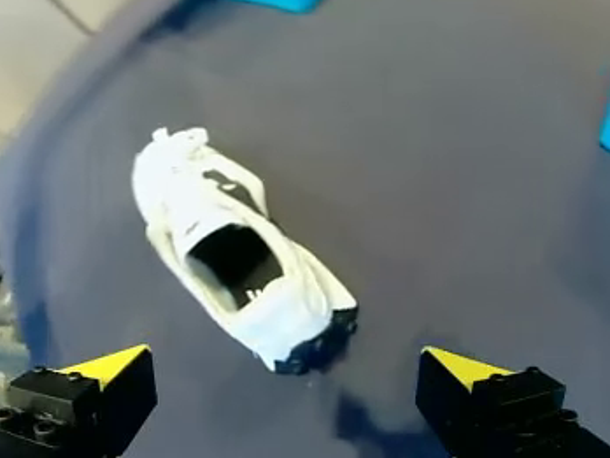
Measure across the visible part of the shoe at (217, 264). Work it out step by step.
Physical span ≈ 7.9 cm
Edge pixels: (186, 289), (272, 221)
Span in the image = sqrt((272 - 186)^2 + (289 - 221)^2) = 110 px
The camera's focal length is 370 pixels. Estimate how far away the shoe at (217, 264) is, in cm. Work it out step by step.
Distance from the camera = focal length * physical span / span in the image = 370 * 7.9 / 110 = 26.6 cm
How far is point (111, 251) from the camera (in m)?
0.429
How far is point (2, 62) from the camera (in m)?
1.203
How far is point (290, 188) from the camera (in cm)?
36.6
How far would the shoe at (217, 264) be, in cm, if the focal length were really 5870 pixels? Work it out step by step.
Distance from the camera = focal length * physical span / span in the image = 5870 * 7.9 / 110 = 421.6 cm
